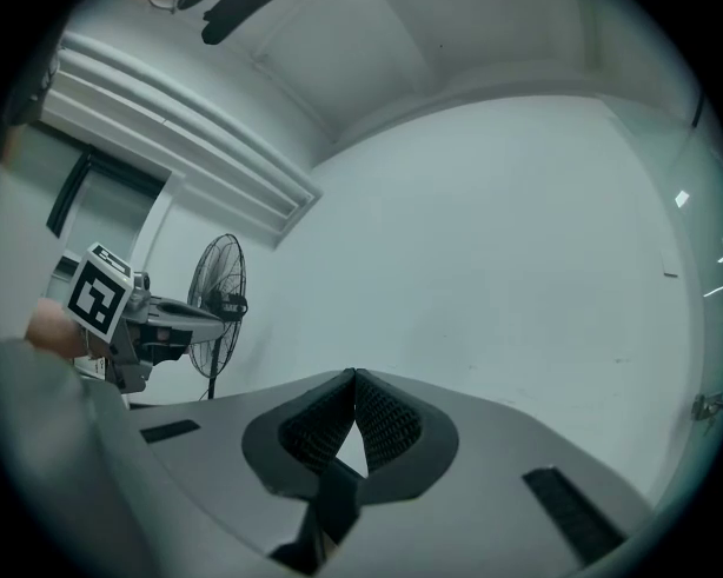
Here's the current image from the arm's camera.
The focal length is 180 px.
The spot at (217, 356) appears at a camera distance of 0.83 m.
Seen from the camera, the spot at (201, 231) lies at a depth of 1.05 m.
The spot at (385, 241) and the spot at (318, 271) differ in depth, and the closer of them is the spot at (385, 241).
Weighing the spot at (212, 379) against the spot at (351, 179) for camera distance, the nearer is the spot at (212, 379).
